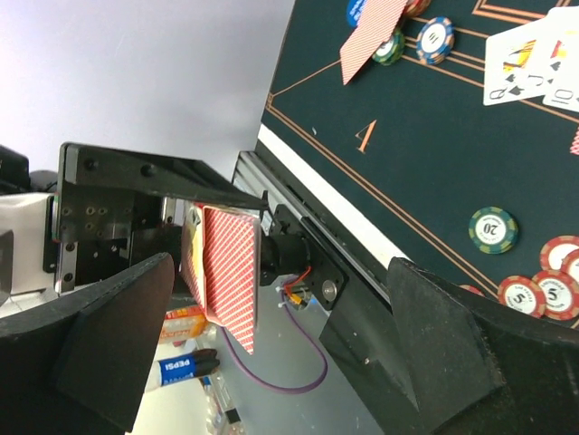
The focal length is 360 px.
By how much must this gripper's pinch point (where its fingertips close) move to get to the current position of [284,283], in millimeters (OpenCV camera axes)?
(-2, 94, 450)

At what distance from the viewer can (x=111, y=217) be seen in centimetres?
23.5

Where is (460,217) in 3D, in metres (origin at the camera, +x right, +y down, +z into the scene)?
(0.173, 0.001, 0.356)

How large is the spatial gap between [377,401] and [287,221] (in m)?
0.299

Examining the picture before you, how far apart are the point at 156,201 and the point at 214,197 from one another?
0.072 meters

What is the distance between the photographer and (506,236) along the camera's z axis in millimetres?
307

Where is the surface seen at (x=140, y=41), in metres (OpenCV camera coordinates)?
(-0.229, -0.273, 0.551)

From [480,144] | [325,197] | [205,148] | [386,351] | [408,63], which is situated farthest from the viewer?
[205,148]

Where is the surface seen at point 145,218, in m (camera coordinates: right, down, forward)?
(-0.110, 0.002, 0.274)

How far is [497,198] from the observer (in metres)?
0.326

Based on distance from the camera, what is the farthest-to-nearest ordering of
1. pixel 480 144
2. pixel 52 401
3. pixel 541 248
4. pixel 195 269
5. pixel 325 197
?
1. pixel 325 197
2. pixel 480 144
3. pixel 541 248
4. pixel 195 269
5. pixel 52 401

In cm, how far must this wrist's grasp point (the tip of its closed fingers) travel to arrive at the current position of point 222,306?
6.4

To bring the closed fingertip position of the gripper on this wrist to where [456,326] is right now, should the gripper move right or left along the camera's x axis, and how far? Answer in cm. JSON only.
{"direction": "right", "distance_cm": 4.6}

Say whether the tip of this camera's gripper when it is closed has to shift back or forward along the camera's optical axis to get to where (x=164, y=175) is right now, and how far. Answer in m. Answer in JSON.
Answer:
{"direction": "forward", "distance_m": 0.078}

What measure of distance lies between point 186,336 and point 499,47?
87.7cm

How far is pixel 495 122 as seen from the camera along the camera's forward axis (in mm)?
325

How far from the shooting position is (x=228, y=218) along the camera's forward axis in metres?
0.182

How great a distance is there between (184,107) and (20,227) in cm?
48.3

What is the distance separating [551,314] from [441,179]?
0.156 m

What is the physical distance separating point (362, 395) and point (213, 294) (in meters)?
0.362

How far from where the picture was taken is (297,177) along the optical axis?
592 mm

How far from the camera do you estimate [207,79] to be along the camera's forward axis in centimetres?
63.3

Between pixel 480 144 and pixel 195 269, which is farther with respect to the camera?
pixel 480 144

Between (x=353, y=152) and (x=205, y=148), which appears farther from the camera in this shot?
(x=205, y=148)

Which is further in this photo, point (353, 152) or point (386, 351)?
point (353, 152)

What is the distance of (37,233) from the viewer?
213 mm

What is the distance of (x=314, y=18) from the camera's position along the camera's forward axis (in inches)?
21.53
